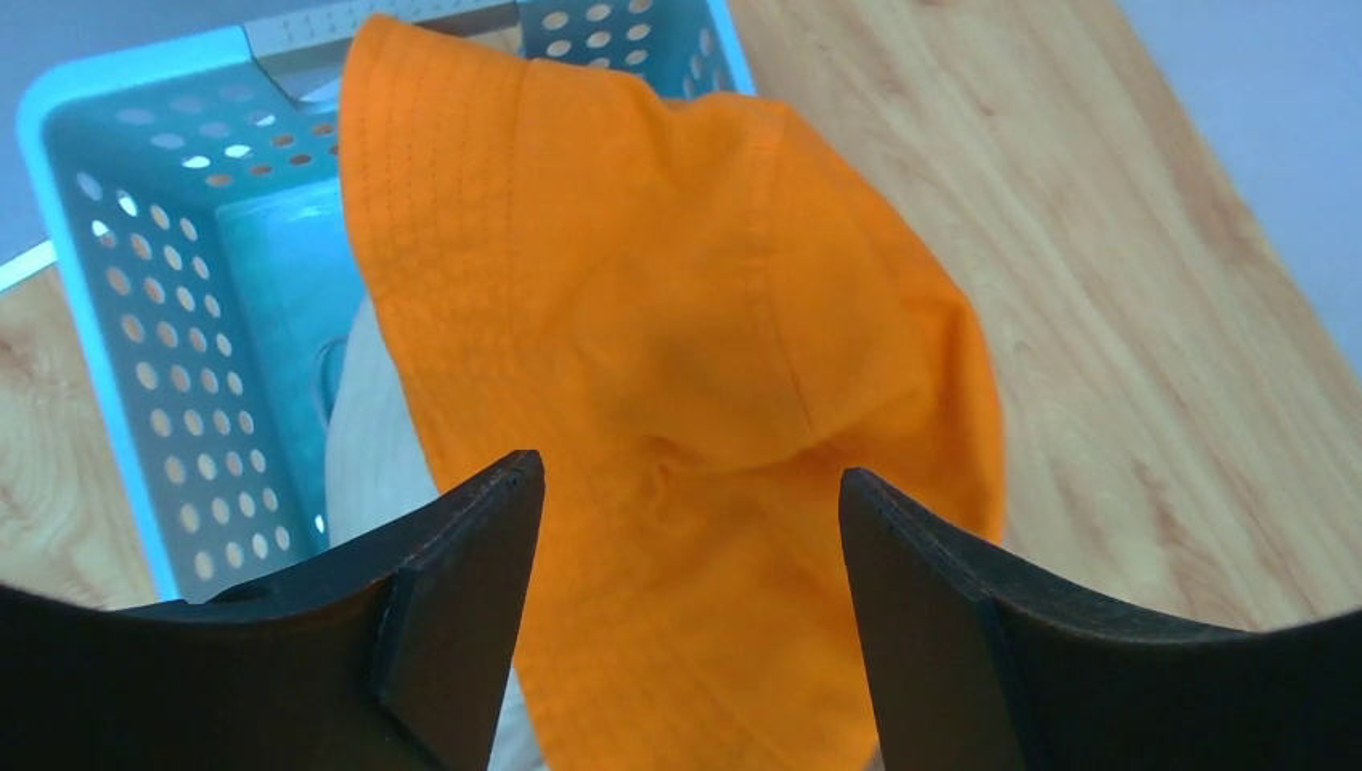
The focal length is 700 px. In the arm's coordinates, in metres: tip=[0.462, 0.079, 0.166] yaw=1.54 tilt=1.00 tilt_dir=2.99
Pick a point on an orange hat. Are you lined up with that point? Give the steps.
Orange hat: pixel (673, 314)
Where the gripper would land if lowered vertically: (661, 476)
Error right in the picture: about 0.000 m
Error up in the picture: about 0.041 m
Picture right, in the arm's axes = (cos(yaw), sin(yaw)) = (cos(1.54), sin(1.54)) = (0.031, 1.000)
Picture up, in the arm's axes = (-sin(yaw), cos(yaw)) = (-1.000, 0.031)
Move = error right * picture right + error up * picture up = 0.000 * (0.031, 1.000) + 0.041 * (-1.000, 0.031) = (-0.041, 0.001) m
Target = tip + move = (0.462, 0.079) + (-0.041, 0.001) = (0.421, 0.080) m
Distance to move = sqrt((-0.041)^2 + 0.001^2) = 0.041 m
Lined up (within 0.02 m)? 0.041 >= 0.02, so no
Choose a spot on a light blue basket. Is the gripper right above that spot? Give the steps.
Light blue basket: pixel (177, 151)
Where the gripper would land if lowered vertically: (661, 476)
Error right in the picture: about -0.159 m
Error up in the picture: about 0.105 m
Picture right, in the arm's axes = (cos(yaw), sin(yaw)) = (cos(1.54), sin(1.54)) = (0.031, 1.000)
Picture up, in the arm's axes = (-sin(yaw), cos(yaw)) = (-1.000, 0.031)
Move = error right * picture right + error up * picture up = -0.159 * (0.031, 1.000) + 0.105 * (-1.000, 0.031) = (-0.110, -0.156) m
Target = tip + move = (0.462, 0.079) + (-0.110, -0.156) = (0.352, -0.077) m
Distance to move = sqrt((-0.110)^2 + (-0.156)^2) = 0.191 m
Lined up (within 0.02 m)? 0.191 >= 0.02, so no
